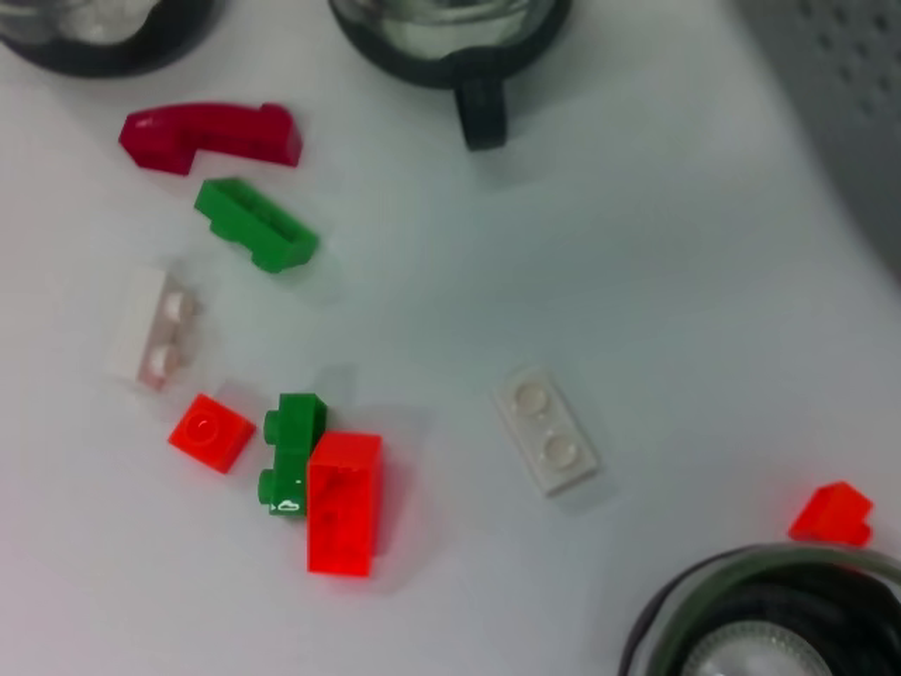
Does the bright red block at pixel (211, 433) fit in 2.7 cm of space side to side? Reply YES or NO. YES
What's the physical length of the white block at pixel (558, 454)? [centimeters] Roughly 3 cm
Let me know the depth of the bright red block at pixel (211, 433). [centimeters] Roughly 23 cm
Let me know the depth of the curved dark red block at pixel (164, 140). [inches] Roughly 10 in
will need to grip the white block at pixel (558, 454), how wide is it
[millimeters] Roughly 16 mm
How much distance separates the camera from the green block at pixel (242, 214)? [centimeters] Roughly 24 cm
